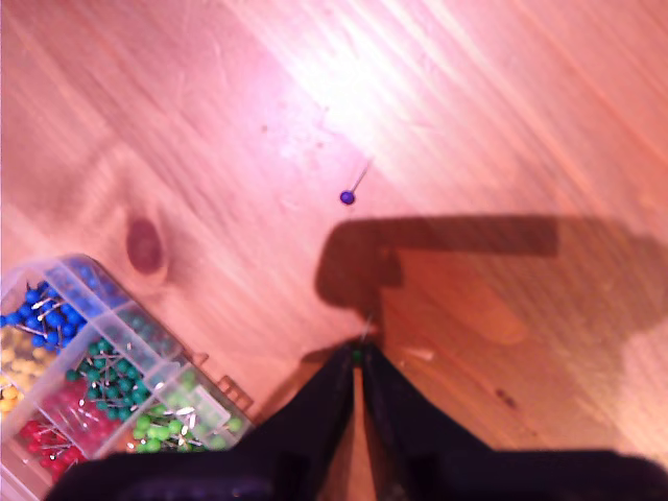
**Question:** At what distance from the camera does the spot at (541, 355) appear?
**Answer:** 4.9 inches

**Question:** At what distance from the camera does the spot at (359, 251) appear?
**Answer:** 5.0 inches

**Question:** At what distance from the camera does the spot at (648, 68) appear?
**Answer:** 4.4 inches

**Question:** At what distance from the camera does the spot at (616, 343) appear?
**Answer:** 4.8 inches

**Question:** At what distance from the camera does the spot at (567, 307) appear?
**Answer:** 4.8 inches

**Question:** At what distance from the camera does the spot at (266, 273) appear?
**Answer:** 5.2 inches

